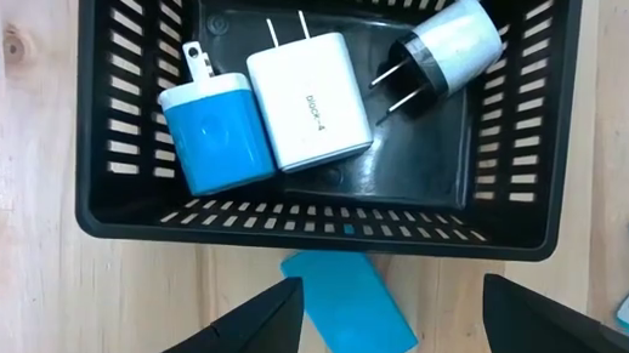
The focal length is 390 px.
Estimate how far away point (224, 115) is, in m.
0.136
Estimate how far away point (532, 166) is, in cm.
14.1
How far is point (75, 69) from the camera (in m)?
0.163
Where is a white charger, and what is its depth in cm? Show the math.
Pixel: (302, 77)
Edge pixels: (292, 42), (327, 160)
Apparent span = sqrt((327 - 292)**2 + (160 - 42)**2) = 123 px
Physical span ~ 4.4 cm
Depth = focal length * physical span / apparent span = 390 * 4.4 / 123 = 14.0 cm
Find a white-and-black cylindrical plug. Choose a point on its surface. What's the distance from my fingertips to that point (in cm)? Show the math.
Where the fingertips would meet: pixel (395, 290), depth ~ 11.0 cm
White-and-black cylindrical plug: pixel (446, 52), depth ~ 14.7 cm
Ahead = object depth - fingertip depth = 14.7 - 11.0 = 3.7 cm
Right of the fingertips ~ 2.2 cm
Down from the fingertips ~ -8.3 cm
Straight-line distance = sqrt(ahead**2 + right**2 + down**2) = sqrt(3.7**2 + 2.2**2 + (-8.3)**2) = 9.3 cm
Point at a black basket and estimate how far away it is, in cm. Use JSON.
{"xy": [135, 201], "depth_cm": 13.3}
